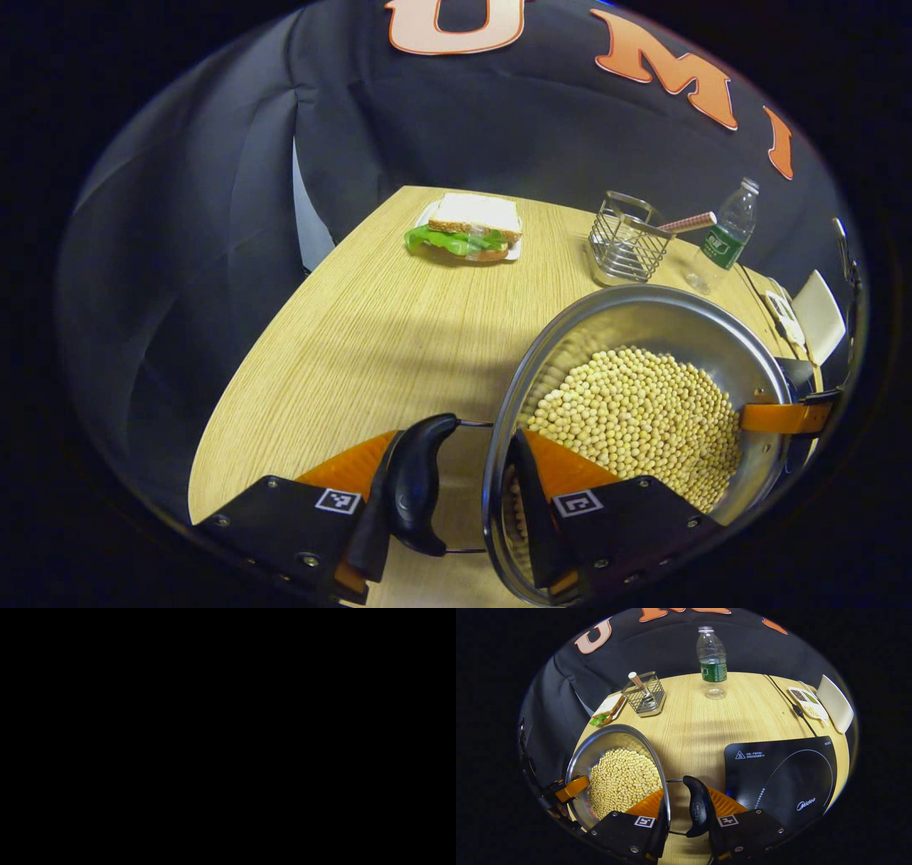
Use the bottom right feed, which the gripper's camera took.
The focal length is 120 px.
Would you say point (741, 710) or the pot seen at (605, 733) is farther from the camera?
Point (741, 710) is further.
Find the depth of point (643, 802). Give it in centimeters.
Looks like 10.0 centimeters.
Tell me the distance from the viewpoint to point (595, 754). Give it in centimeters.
It's roughly 19.8 centimeters from the lens.
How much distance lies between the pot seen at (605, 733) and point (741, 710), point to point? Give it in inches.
Close to 12.0 inches.
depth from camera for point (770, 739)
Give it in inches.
It's 7.4 inches away.
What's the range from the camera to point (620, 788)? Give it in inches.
Roughly 6.6 inches.
